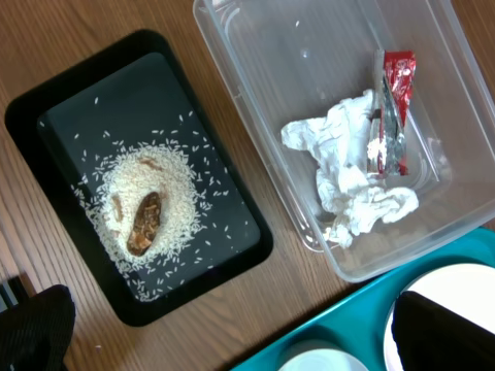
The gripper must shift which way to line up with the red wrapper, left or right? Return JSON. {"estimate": "right"}
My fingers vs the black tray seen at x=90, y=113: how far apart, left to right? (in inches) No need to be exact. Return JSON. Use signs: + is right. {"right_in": -6}
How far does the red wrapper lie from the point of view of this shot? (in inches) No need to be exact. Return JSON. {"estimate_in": 13}
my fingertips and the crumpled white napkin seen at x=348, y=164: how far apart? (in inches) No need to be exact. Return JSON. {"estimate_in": 11}
